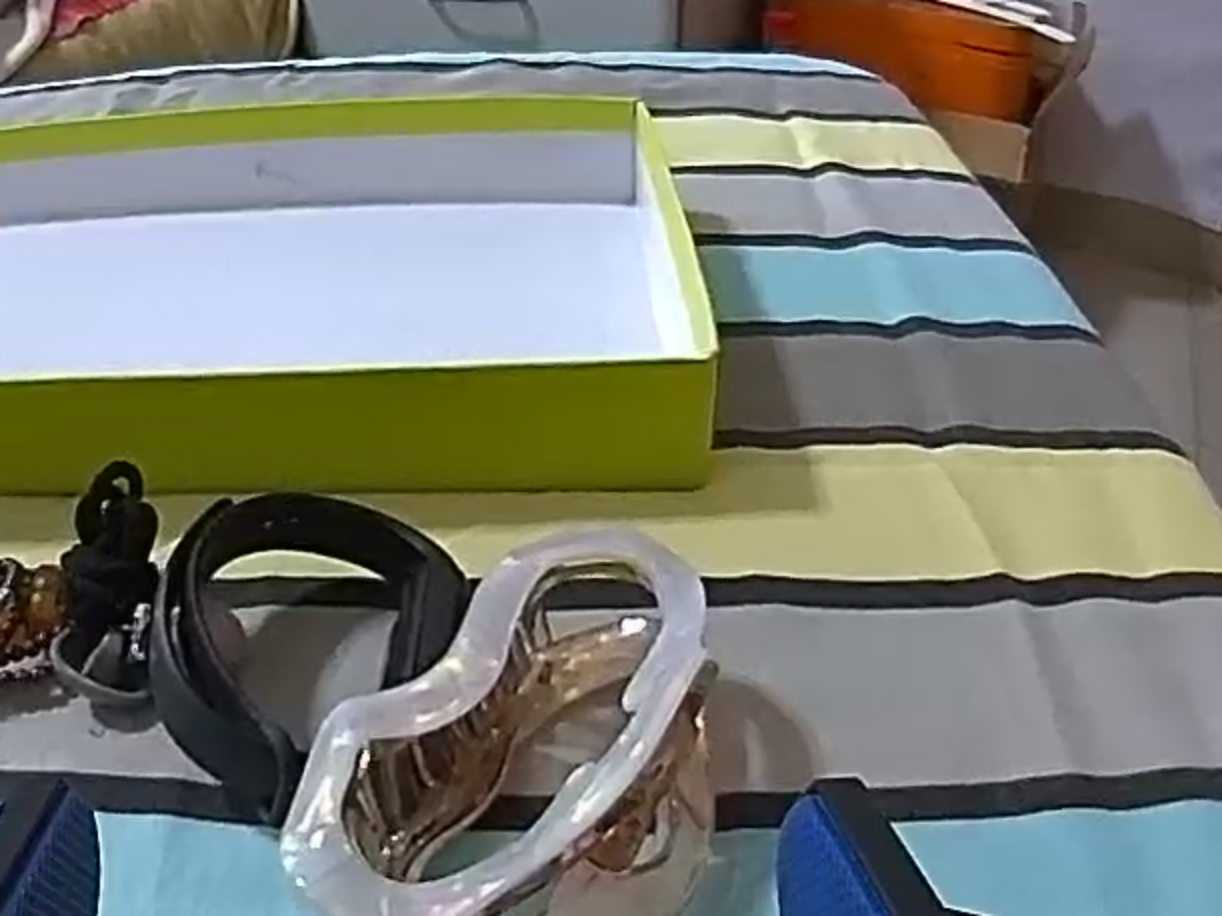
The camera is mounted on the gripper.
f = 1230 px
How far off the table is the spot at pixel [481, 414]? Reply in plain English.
Relative to the table, the height of the spot at pixel [481, 414] is 0.021 meters.
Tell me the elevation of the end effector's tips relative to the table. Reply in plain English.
The fingertips are 0.058 meters off the table.
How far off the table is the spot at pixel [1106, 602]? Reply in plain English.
The spot at pixel [1106, 602] is 0.000 meters above the table.
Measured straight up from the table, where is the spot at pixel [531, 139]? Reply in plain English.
Measured up from the table, the spot at pixel [531, 139] is at 0.020 meters.
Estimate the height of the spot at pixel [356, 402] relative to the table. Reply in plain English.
The spot at pixel [356, 402] is 0.025 meters above the table.
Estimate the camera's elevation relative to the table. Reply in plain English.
The lens's height over the table is 0.167 meters.
